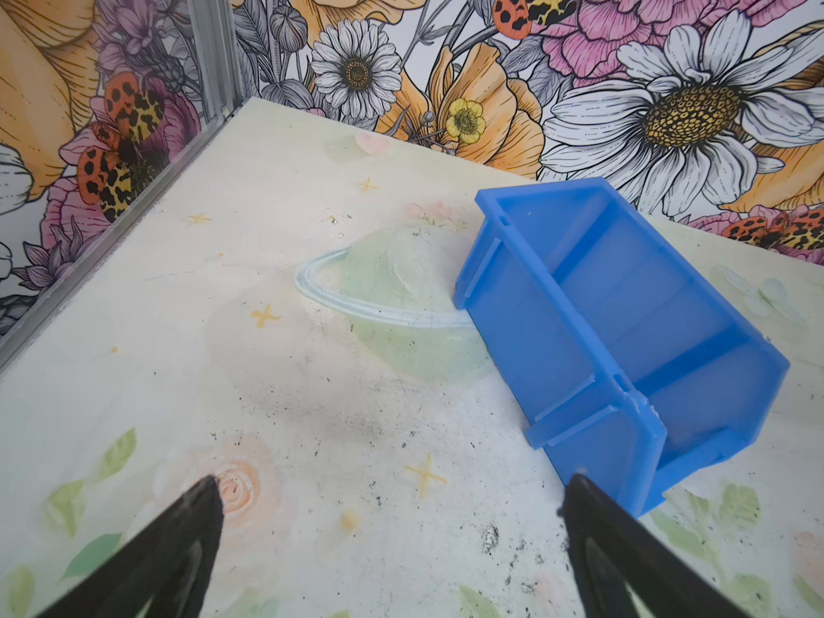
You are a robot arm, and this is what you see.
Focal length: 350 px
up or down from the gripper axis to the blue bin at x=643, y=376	down
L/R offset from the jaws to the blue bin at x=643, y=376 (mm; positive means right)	230
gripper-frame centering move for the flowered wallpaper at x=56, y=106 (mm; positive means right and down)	-295, -93
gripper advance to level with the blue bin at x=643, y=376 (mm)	193
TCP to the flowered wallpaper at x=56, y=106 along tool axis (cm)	28.9
